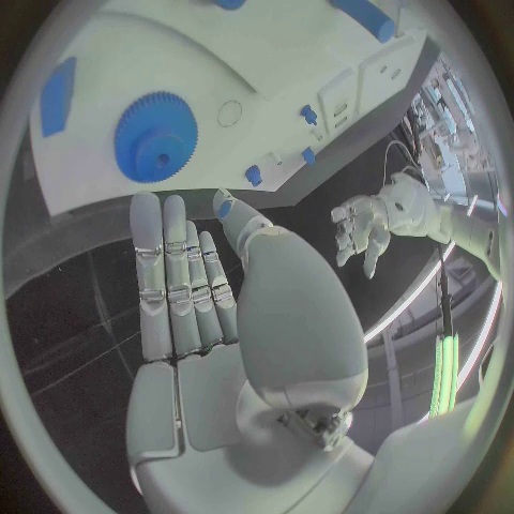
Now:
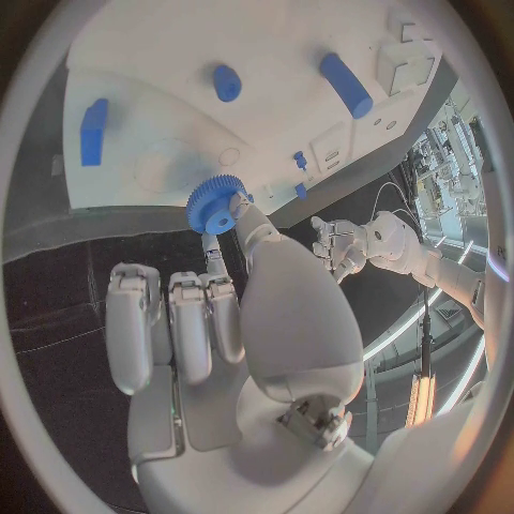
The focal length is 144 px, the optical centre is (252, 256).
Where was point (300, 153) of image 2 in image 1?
[308, 107]
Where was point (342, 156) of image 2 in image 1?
[349, 112]
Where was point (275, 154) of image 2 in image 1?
[282, 109]
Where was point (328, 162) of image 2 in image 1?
[336, 118]
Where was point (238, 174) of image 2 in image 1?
[240, 137]
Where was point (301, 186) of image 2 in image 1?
[308, 151]
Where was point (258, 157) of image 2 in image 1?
[263, 114]
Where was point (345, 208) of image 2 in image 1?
[351, 174]
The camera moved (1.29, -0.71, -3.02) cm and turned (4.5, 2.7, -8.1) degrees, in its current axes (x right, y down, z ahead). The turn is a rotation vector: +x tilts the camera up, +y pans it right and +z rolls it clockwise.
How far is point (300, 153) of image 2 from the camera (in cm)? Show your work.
Match in image 1: (308, 107)
Lens distortion: too large to triangulate
Depth ≈ 17.0 cm
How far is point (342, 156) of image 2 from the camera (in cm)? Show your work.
Match in image 1: (349, 112)
Lens distortion: too large to triangulate
Depth ≈ 20.1 cm
